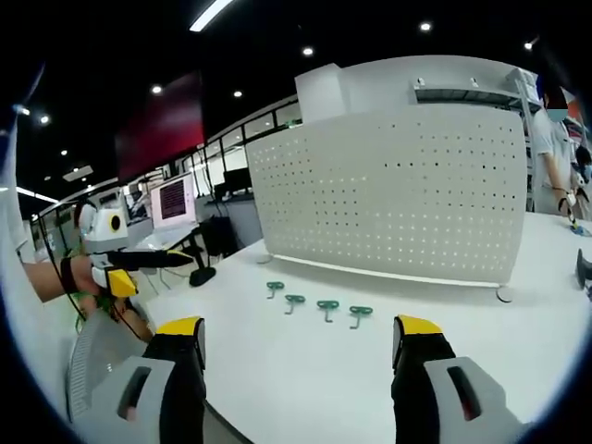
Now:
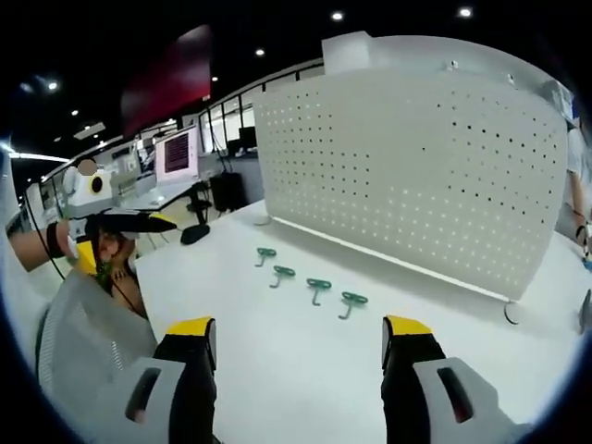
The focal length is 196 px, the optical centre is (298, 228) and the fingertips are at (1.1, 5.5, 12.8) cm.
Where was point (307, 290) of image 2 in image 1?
[318, 312]
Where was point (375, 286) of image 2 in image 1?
[376, 299]
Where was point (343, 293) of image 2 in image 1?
[351, 308]
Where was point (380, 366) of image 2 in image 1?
[391, 366]
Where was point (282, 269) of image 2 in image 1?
[293, 297]
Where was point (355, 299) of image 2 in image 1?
[362, 311]
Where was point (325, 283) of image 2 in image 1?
[333, 303]
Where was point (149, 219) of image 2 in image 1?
[167, 255]
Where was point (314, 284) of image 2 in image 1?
[323, 305]
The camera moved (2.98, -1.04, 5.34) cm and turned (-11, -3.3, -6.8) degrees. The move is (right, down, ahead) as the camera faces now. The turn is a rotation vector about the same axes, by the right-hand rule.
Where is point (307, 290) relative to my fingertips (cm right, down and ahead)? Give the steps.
Match in image 1: (318, 312)
Lens distortion: too large to triangulate
Depth by eye ≈ 32.6 cm
Right of the camera ≈ 1.5 cm
Down from the camera ≈ 10.7 cm
From the fingertips = (right, down, depth) − fingertips = (1.5, 10.7, 32.6) − (1.1, 5.5, 12.8) = (0.4, 5.2, 19.8) cm
If I closed now, would that point be between the fingertips? no
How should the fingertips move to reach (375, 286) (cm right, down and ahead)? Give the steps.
Match in image 1: (376, 299)
Lens distortion: too large to triangulate
Depth by eye ≈ 31.8 cm
Right of the camera ≈ 13.5 cm
Down from the camera ≈ 10.2 cm
From the fingertips = (right, down, depth) − fingertips = (13.5, 10.2, 31.8) − (1.1, 5.5, 12.8) = (12.4, 4.7, 19.0) cm
If I closed now, would that point be between the fingertips? no
